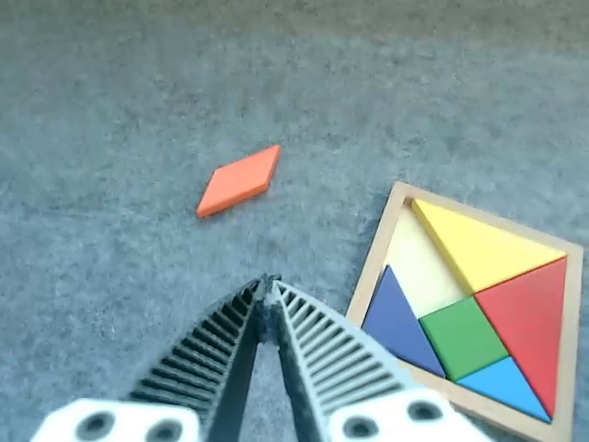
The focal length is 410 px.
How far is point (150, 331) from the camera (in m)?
0.227
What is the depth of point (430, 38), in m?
0.374
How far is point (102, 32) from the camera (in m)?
0.356
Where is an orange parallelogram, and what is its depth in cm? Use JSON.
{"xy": [240, 180], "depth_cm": 27.1}
